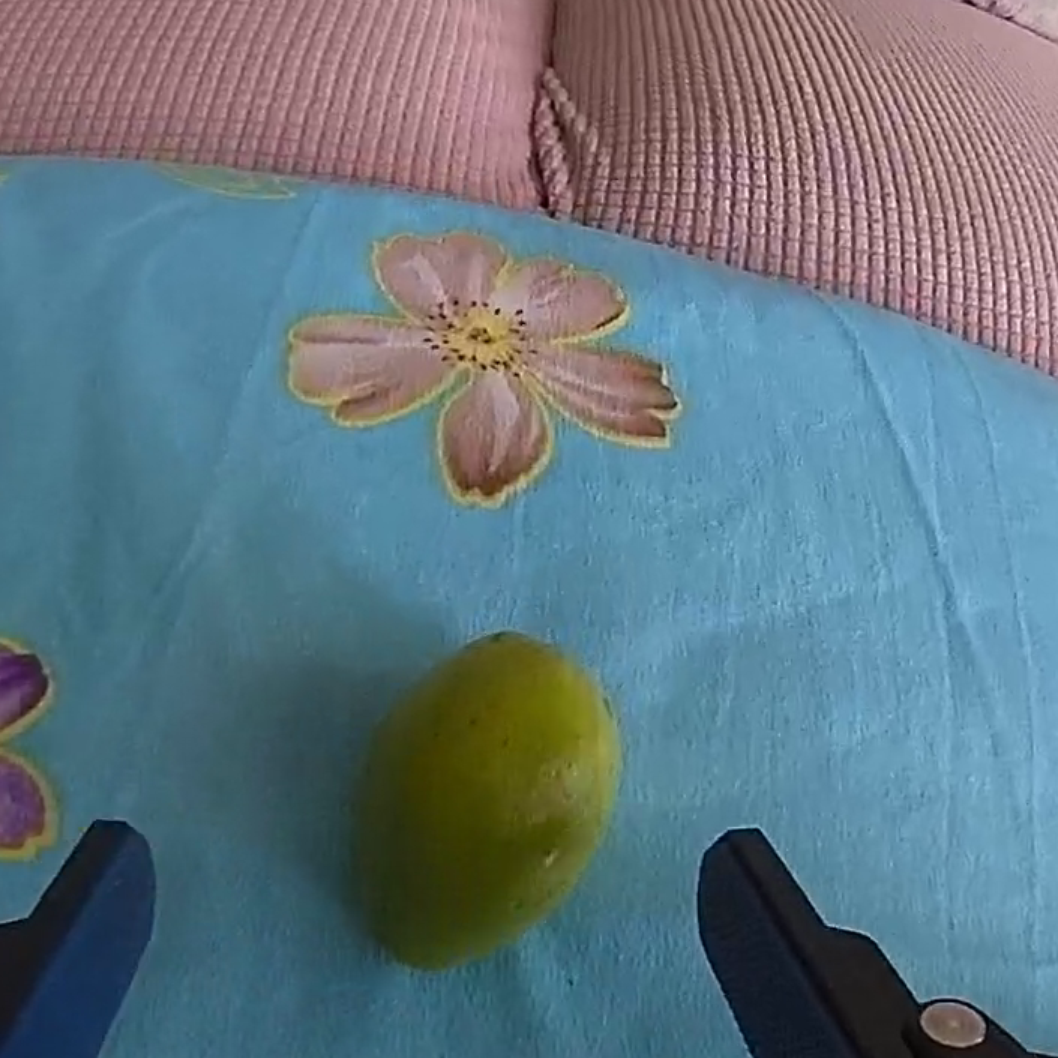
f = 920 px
Prompt: Tell me the distance from the camera to the green fruit. Roughly is fine. Spell it out.
Response: One hundred twenty-seven millimetres

Prompt: The green fruit — how wide is it in reality? Roughly is fine. Spell it out.
Response: Forty-nine millimetres

Prompt: The pink cover at (881,143) is how far from the camera? Roughly is fine. Spell it out.
Response: Three hundred five millimetres

